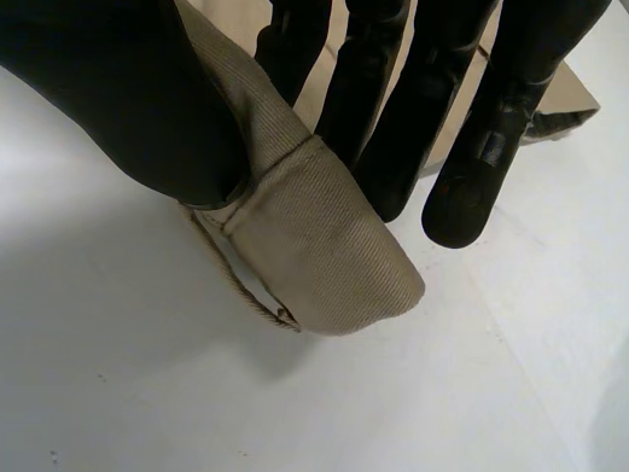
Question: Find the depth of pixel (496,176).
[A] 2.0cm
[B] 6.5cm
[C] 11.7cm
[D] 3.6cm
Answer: C

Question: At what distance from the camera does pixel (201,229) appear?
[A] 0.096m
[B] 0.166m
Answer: B

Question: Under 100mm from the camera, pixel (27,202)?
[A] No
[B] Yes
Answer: A

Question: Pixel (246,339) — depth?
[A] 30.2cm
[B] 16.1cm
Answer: B

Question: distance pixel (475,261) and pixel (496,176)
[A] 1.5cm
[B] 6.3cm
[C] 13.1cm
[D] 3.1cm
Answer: C

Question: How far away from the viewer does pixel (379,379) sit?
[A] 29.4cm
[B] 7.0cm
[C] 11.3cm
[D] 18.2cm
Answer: D

